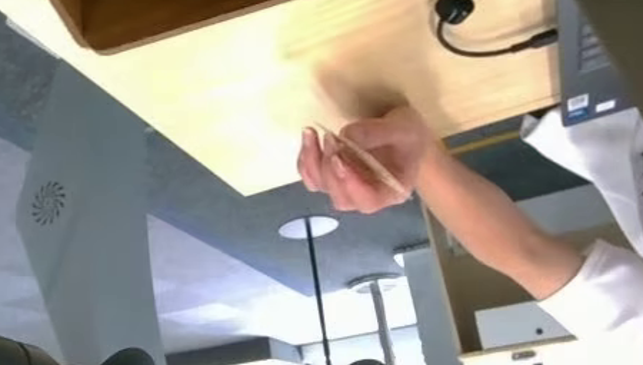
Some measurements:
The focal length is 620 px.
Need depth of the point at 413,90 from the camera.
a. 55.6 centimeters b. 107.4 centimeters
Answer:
a. 55.6 centimeters
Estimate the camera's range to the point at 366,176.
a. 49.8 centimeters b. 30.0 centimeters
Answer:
a. 49.8 centimeters
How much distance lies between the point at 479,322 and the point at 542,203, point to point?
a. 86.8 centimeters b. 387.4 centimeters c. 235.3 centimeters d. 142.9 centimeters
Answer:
a. 86.8 centimeters
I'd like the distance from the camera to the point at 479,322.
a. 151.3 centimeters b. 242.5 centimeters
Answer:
b. 242.5 centimeters
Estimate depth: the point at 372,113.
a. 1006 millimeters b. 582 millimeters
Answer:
b. 582 millimeters
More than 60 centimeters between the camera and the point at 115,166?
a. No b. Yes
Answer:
b. Yes
